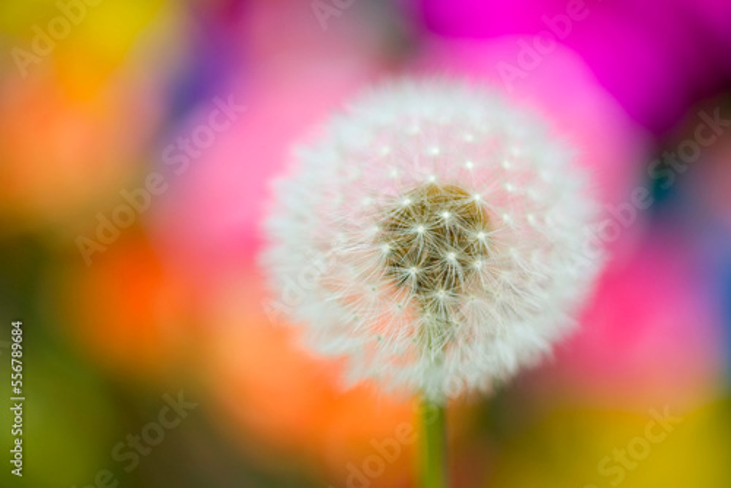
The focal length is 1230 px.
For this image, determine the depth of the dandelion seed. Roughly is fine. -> 16 centimetres
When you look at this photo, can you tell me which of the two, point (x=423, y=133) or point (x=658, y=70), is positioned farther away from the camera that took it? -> point (x=658, y=70)
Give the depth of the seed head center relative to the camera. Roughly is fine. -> 16 centimetres
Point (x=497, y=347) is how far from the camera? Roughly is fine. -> 17 centimetres
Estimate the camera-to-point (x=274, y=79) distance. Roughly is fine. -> 21 centimetres
